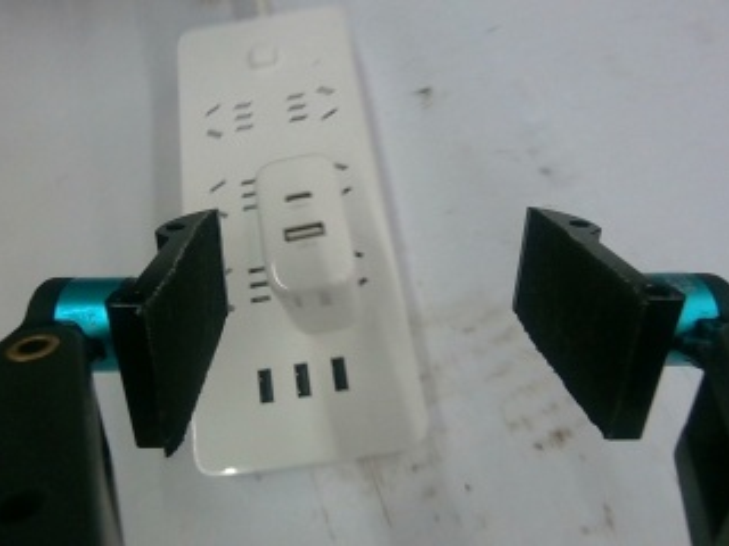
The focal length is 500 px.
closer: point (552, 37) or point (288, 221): Point (288, 221)
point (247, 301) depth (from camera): 19.4 centimeters
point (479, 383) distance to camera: 21.0 centimeters
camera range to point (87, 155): 25.7 centimeters
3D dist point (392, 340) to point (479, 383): 4.8 centimeters
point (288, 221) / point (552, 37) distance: 19.3 centimeters
